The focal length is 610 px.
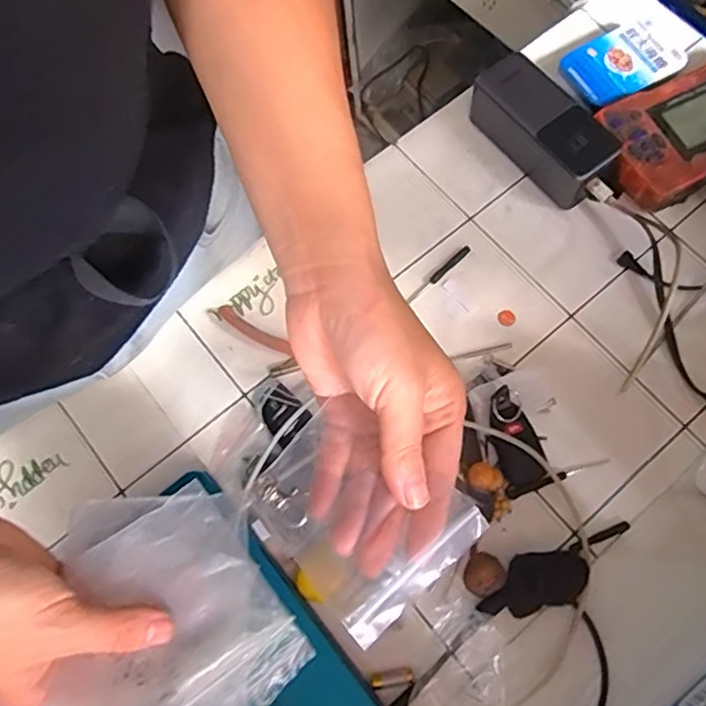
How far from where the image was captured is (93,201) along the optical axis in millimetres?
264

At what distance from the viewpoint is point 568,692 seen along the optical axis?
40.1cm

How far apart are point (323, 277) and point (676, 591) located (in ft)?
1.125

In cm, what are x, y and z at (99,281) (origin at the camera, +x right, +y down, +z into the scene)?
(-12.7, -3.6, 31.8)

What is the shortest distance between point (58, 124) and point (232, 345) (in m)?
0.296

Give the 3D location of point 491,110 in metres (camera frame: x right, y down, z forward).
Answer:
(0.120, -0.209, 0.519)

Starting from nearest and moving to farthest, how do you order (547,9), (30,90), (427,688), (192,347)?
(30,90) < (427,688) < (192,347) < (547,9)

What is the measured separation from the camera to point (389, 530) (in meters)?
0.265

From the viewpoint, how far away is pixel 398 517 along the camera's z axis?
0.267 meters

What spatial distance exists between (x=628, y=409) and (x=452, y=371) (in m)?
0.252

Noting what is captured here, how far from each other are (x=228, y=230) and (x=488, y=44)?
1005mm

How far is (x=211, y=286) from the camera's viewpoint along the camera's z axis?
20.20 inches

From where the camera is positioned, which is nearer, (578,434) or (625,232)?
(578,434)

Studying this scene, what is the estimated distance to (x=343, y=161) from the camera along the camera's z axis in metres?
0.269

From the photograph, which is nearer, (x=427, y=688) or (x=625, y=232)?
(x=427, y=688)

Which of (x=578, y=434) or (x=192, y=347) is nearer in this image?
(x=578, y=434)

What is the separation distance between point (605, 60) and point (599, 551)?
0.423 m

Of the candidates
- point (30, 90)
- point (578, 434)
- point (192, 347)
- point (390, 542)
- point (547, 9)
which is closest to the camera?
point (30, 90)

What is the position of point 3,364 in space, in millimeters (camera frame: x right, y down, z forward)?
(-176, 6, 322)

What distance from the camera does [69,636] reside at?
0.881 ft

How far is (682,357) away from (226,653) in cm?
38.8

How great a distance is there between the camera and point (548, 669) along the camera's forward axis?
0.406 meters

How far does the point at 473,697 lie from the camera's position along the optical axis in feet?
1.305
